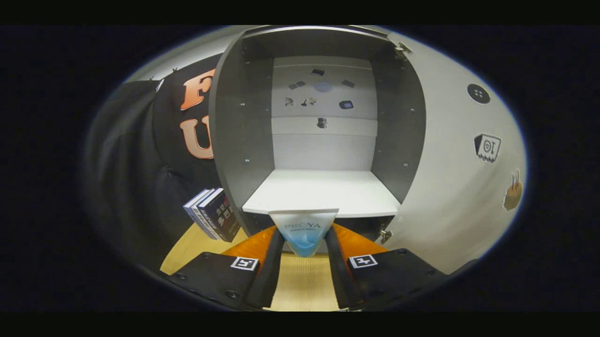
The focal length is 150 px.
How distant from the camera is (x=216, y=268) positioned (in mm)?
61

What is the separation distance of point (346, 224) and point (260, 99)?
57.4 centimetres

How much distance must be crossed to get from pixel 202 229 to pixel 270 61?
2.423 feet

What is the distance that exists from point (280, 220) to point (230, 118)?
0.260 metres

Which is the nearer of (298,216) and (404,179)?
(298,216)

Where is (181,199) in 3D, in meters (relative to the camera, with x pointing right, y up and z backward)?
(-0.796, -0.187, -0.756)

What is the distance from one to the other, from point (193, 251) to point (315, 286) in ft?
1.601

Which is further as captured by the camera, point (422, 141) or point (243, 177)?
point (243, 177)

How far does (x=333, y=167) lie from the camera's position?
1.832 ft

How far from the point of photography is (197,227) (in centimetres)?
56.6

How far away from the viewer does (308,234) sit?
0.413 feet

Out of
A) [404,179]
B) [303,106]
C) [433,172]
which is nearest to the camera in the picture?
[433,172]

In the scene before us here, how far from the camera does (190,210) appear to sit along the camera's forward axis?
1.260ft

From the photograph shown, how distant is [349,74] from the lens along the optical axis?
0.408 m

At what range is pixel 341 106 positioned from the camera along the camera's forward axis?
0.462 m

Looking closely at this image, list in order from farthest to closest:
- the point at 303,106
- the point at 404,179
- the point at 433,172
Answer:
the point at 303,106, the point at 404,179, the point at 433,172

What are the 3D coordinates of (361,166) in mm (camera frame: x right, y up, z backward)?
(216, 35, -546)

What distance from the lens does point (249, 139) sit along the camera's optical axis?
357 mm

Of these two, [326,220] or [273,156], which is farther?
[273,156]

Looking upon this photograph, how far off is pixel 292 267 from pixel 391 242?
31.0cm

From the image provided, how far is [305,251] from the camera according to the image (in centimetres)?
12.9

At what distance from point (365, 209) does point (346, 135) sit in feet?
0.999

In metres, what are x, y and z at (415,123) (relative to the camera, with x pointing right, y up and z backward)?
(0.233, 0.122, -0.241)
